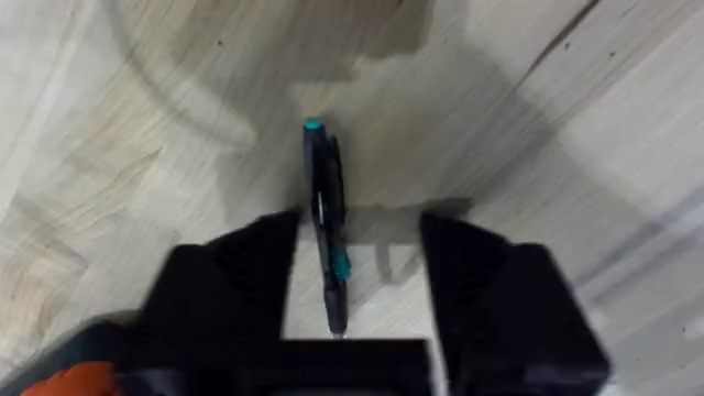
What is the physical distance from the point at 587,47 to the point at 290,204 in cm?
14.8

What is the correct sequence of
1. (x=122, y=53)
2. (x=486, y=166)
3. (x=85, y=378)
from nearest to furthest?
(x=122, y=53) → (x=486, y=166) → (x=85, y=378)

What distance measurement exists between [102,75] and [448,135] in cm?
15.2

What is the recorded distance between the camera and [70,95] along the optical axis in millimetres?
174

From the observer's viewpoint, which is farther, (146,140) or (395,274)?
(395,274)

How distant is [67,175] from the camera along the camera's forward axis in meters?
0.194

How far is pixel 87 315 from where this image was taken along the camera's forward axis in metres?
0.242

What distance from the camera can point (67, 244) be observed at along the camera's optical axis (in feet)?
0.704

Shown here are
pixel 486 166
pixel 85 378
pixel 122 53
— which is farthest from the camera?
pixel 85 378

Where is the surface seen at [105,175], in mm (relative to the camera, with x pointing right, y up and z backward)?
(-121, 8, -194)

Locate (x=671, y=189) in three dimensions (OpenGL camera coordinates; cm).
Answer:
(15.6, 0.1, -19.8)

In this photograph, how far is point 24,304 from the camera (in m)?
0.237

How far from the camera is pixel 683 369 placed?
0.264 m

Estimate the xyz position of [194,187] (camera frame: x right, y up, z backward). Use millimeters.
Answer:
(-80, 2, -197)

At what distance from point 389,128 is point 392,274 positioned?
87 millimetres

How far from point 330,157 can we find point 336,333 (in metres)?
0.113

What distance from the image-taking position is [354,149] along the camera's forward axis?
18.7cm

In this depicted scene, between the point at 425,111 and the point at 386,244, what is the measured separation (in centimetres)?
7.5

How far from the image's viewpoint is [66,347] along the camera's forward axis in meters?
0.236

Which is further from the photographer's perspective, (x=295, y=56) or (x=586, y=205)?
(x=586, y=205)

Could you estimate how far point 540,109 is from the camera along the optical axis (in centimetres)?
17.8

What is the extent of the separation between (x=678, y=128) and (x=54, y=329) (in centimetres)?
35.8
